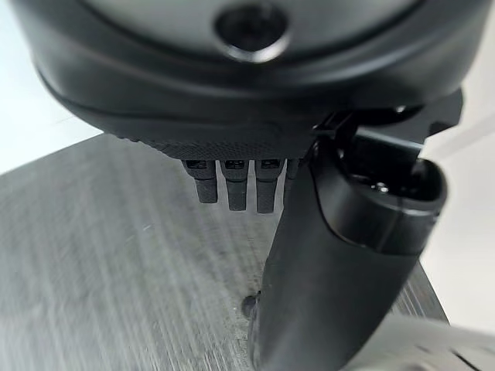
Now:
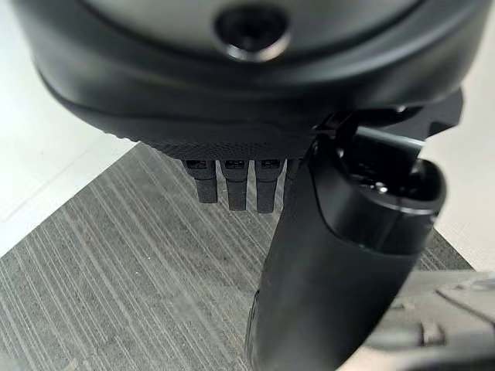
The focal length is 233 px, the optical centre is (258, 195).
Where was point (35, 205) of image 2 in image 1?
[43, 137]
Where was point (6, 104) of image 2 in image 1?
hidden
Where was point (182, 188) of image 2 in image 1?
hidden
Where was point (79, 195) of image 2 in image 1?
[92, 142]
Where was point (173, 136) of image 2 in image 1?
on the gripper
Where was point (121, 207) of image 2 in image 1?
[132, 168]
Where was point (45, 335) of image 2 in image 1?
[15, 272]
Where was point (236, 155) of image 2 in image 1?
on the gripper
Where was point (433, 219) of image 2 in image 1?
on the gripper
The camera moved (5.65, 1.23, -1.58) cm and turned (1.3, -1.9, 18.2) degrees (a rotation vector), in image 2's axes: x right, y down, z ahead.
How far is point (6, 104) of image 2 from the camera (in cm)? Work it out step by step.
Match in image 1: hidden, so can't triangulate
Depth ≈ 42.6 cm
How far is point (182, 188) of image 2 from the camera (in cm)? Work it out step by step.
Match in image 1: hidden, so can't triangulate
Depth ≈ 57.3 cm
